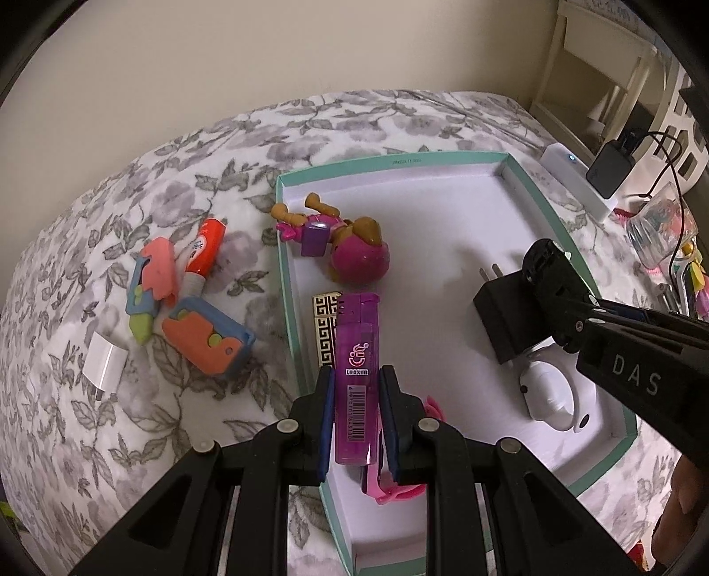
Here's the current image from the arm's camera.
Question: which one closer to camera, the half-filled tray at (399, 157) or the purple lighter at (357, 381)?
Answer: The purple lighter is nearer.

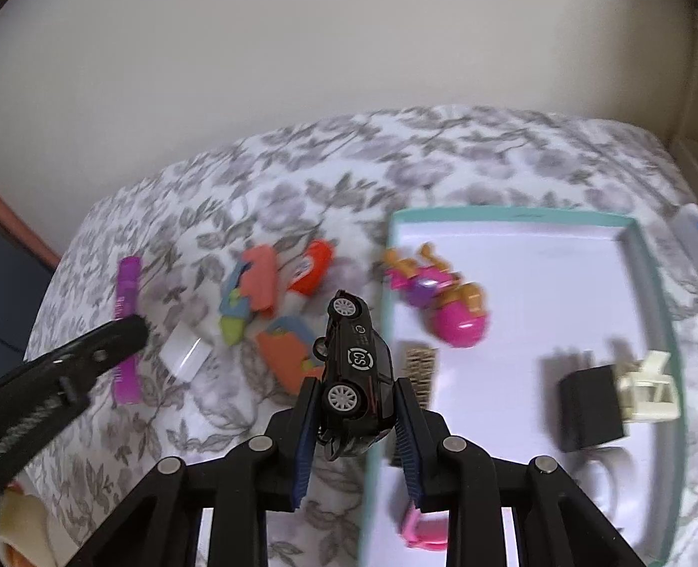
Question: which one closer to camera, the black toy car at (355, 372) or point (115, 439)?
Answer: The black toy car at (355, 372) is nearer.

